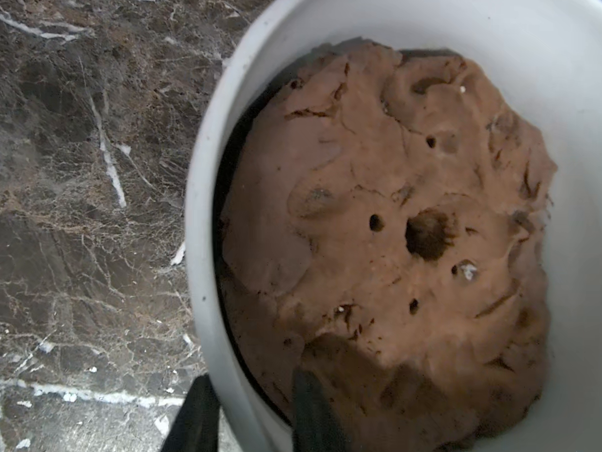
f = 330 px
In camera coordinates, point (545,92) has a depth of fifteen centimetres.
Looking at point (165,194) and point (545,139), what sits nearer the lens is point (545,139).
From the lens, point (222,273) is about thirteen centimetres away.
